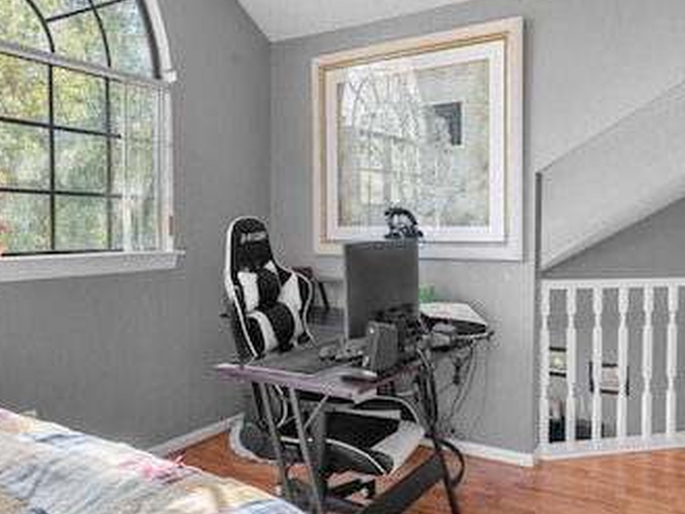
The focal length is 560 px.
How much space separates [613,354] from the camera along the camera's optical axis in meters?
5.91

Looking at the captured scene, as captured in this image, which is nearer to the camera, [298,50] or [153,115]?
[153,115]

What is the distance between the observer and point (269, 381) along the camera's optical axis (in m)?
1.93

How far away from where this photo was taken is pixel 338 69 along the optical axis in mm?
3461

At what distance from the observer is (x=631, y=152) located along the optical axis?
3.58 metres

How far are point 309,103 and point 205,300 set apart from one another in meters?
1.42

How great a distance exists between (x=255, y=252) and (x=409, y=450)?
3.46 ft

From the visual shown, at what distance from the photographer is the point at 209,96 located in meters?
3.34

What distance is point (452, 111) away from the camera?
10.1ft

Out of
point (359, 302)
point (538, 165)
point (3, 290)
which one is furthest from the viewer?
point (538, 165)

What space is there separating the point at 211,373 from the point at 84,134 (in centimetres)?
152

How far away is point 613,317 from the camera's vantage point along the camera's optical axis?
220 inches

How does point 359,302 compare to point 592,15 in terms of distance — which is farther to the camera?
point 592,15

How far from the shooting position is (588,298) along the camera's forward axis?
18.8 feet

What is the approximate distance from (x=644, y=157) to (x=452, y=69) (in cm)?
166

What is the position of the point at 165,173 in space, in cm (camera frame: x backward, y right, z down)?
(-312, -98, -47)

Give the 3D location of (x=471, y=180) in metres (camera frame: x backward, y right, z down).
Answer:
(-3.07, 0.71, -0.43)

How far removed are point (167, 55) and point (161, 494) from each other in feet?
8.62

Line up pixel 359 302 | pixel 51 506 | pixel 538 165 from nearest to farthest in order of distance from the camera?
pixel 51 506
pixel 359 302
pixel 538 165

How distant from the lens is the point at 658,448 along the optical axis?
3091 millimetres

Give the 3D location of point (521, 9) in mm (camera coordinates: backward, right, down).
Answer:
(-2876, 932, -1290)

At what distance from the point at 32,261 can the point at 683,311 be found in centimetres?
524
